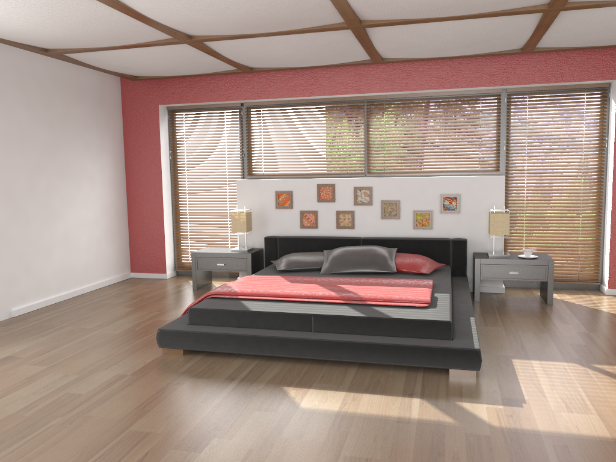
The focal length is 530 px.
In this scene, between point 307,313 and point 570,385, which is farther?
point 307,313

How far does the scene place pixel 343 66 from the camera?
5.76 metres

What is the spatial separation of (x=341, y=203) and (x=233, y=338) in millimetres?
2588

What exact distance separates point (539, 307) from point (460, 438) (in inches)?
110

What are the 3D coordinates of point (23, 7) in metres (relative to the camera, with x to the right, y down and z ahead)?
(-1.82, -1.43, 3.42)

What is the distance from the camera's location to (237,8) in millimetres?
3430

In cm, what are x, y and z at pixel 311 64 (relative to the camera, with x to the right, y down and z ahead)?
(4, -167, 537)

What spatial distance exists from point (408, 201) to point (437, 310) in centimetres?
216

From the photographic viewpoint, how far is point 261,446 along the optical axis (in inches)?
97.8

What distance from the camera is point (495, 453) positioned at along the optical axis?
2.39 metres

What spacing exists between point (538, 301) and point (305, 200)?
259cm

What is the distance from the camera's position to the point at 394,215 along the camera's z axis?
5.69 metres

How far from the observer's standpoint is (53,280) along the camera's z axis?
5381mm

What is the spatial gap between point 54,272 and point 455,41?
4.39m

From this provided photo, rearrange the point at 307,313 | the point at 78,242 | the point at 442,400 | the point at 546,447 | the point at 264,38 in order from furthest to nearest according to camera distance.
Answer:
the point at 78,242 > the point at 264,38 > the point at 307,313 > the point at 442,400 > the point at 546,447

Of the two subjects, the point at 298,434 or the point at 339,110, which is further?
the point at 339,110

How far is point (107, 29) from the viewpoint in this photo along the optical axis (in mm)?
3928

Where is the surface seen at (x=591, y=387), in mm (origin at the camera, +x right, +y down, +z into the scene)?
(1635, 905, 3082)

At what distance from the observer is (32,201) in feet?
16.7

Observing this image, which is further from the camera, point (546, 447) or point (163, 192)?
point (163, 192)

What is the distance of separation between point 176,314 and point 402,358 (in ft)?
7.70

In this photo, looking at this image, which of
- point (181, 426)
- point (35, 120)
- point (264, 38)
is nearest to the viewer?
point (181, 426)

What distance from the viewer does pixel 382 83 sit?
567 centimetres
